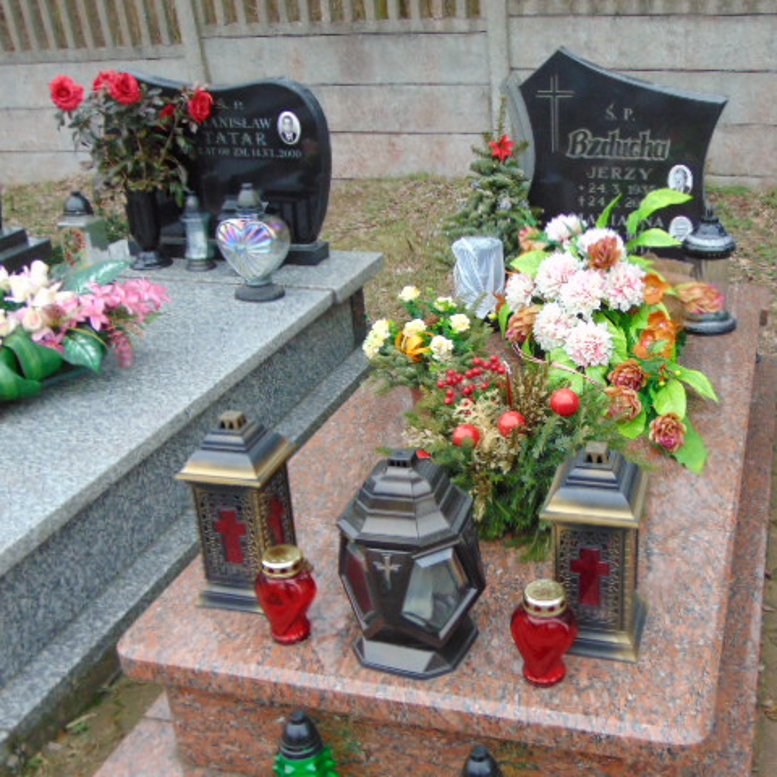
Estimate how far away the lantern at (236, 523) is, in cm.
170.7
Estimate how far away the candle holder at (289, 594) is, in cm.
162.9
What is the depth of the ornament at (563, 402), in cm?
183.8
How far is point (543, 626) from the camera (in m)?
1.488
